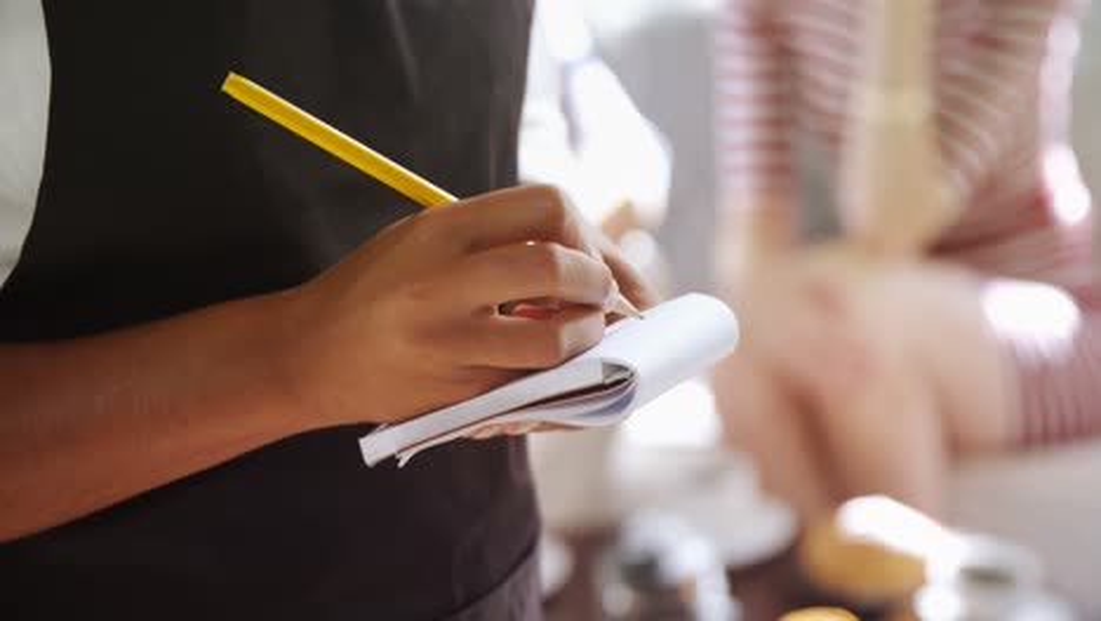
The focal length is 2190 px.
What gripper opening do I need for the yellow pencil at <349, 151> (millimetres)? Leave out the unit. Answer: 8
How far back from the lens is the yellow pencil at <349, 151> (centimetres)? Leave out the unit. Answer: 81.6
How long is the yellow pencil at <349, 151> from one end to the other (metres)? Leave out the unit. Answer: 0.175
